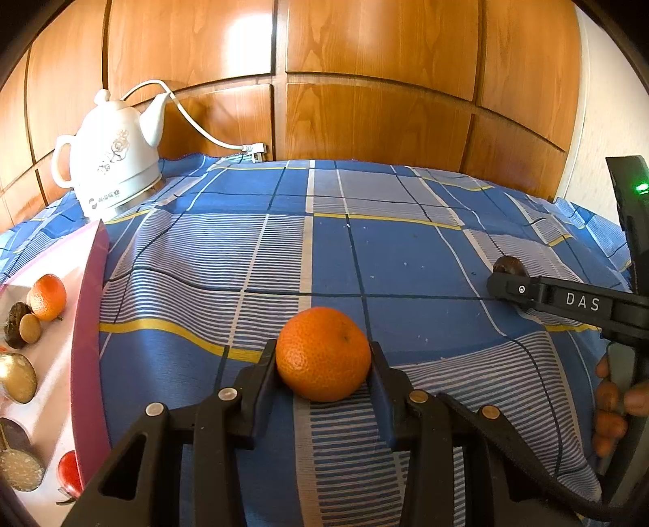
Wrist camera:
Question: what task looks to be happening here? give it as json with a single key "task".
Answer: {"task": "picking up an orange fruit from the table with a gripper"}

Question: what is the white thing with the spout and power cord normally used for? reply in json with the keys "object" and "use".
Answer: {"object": "electric kettle", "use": "boiling water"}

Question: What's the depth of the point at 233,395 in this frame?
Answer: 0.070 m.

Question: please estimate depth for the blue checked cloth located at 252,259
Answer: 0.180 m.

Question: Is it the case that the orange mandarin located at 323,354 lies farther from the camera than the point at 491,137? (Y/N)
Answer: N.

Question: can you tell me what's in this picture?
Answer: a gripper reaches toward an orange fruit on a blue checked tablecloth, with a white kettle at the back, a pink-edged tray of assorted items on the left and a hand at the right edge.

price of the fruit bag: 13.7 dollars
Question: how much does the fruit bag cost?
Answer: the fruit bag costs 13.7 dollars.

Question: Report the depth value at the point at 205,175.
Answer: 0.327 m.

